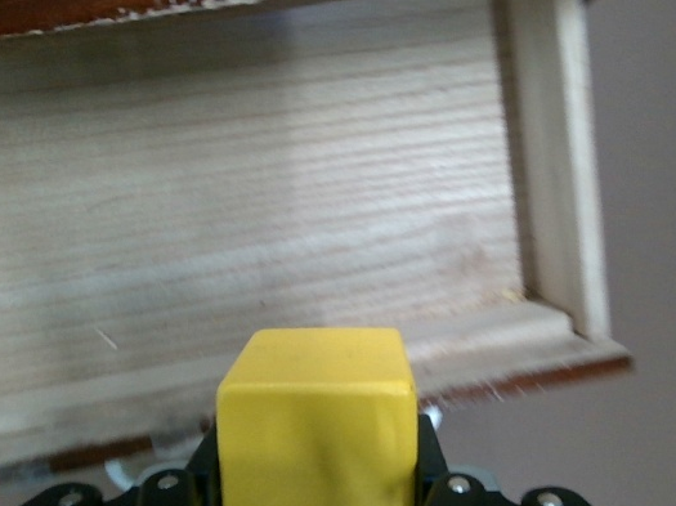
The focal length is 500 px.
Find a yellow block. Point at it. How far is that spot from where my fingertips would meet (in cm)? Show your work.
Where the fingertips would meet: at (328, 440), depth ≈ 16.4 cm
Yellow block: at (319, 402), depth ≈ 12.0 cm
Ahead = object depth - fingertip depth = 12.0 - 16.4 = -4.4 cm
Right of the fingertips ≈ 0.1 cm
Down from the fingertips ≈ -2.5 cm
Straight-line distance = √(ahead² + right² + down²) = √((-4.4)² + 0.1² + (-2.5)²) = 5.1 cm
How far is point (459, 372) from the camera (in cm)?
22.0
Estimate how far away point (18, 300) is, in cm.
25.6
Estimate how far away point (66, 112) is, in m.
0.247
